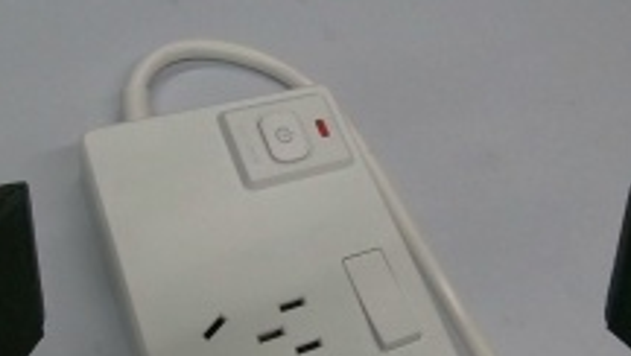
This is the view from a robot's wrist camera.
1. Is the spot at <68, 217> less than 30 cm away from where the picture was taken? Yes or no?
yes
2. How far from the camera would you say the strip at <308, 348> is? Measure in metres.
around 0.175 m
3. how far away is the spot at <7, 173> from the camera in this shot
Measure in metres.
around 0.201 m
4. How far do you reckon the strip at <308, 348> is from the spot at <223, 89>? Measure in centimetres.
around 10.7 cm
